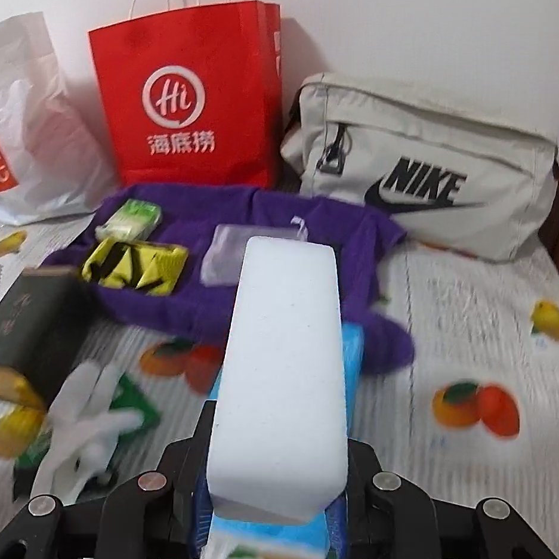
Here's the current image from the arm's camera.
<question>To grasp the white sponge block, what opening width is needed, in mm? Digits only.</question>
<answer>32</answer>
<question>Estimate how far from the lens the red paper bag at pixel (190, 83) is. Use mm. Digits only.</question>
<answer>373</answer>
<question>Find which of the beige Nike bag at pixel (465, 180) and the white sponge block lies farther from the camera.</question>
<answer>beige Nike bag</answer>
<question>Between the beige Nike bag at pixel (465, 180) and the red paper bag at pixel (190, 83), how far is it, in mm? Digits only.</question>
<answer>342</answer>
